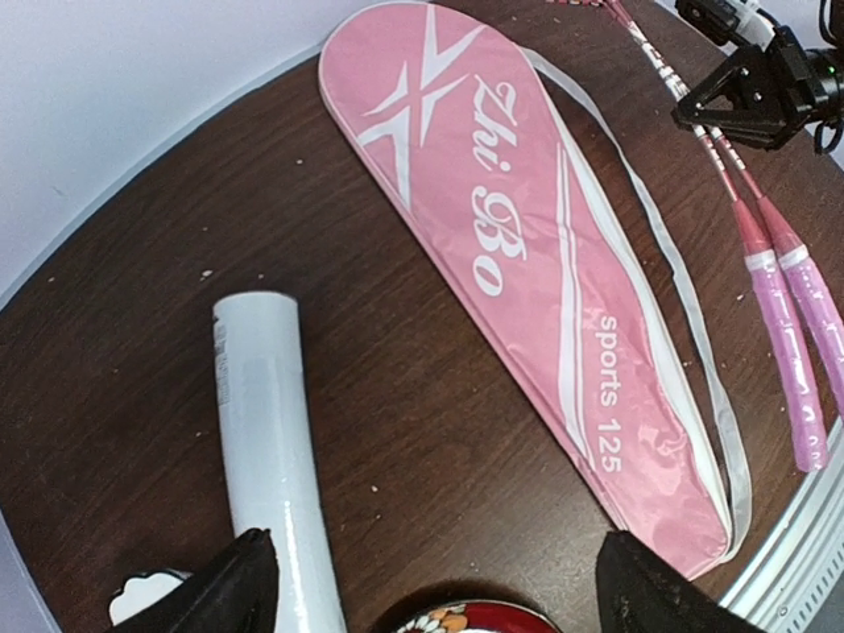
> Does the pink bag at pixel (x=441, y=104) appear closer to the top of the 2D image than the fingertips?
yes
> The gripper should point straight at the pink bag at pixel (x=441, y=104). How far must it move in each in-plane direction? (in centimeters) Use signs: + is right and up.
[0.3, 12.6]
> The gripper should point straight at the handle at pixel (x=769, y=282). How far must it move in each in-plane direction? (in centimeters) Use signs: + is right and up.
[23.8, 1.2]
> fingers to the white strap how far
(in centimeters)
35.4
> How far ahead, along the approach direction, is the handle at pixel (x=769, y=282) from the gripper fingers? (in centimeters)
18.6
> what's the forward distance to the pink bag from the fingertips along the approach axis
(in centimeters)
41.6
